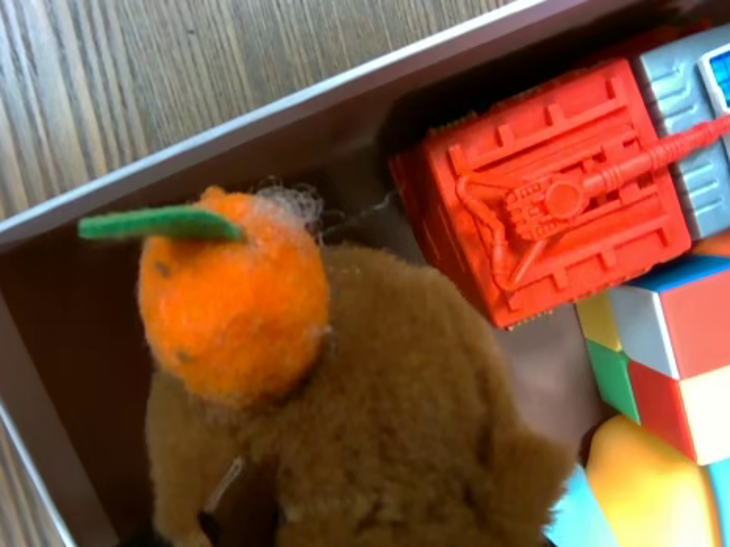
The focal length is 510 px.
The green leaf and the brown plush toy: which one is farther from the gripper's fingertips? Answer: green leaf
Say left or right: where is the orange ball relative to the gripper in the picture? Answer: left
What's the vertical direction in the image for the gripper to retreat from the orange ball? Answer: down
